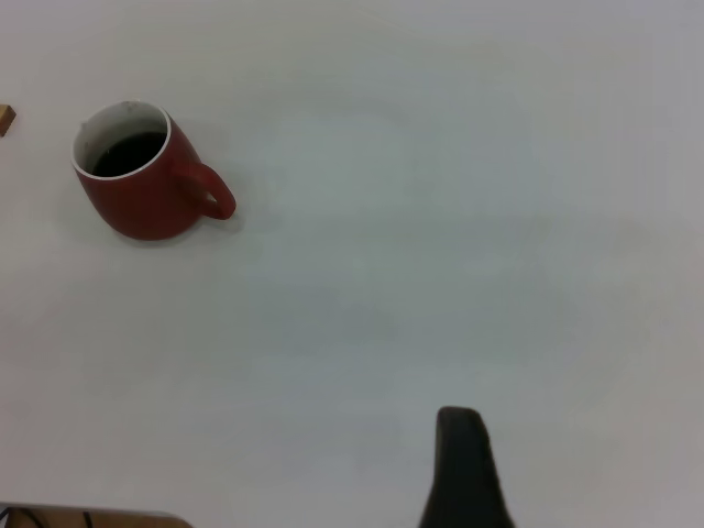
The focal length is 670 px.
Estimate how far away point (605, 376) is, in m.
0.476
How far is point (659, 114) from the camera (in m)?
0.584
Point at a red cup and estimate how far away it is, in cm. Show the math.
Location: (139, 187)
Edges: (94, 116), (187, 229)
Span in pixels = sqrt((187 - 94)^2 + (229 - 116)^2) = 146 px
Real span: about 11.4 cm
Distance from the camera = focal length * real span / span in pixels = 670 * 11.4 / 146 = 52.3 cm
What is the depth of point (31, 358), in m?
0.526
